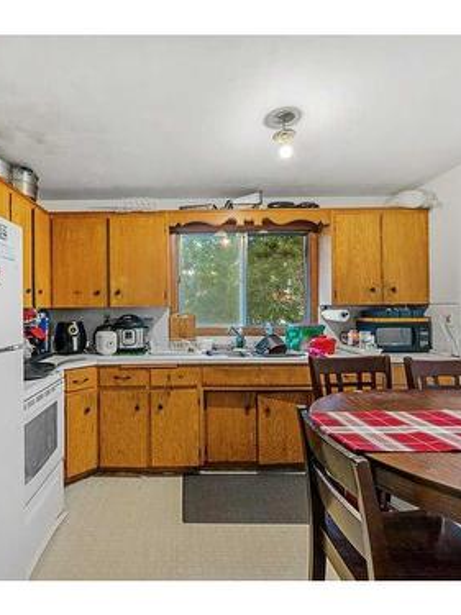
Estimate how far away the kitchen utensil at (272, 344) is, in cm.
307.8
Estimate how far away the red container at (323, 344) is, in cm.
304.1
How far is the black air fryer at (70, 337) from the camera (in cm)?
327.3
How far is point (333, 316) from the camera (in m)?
3.282
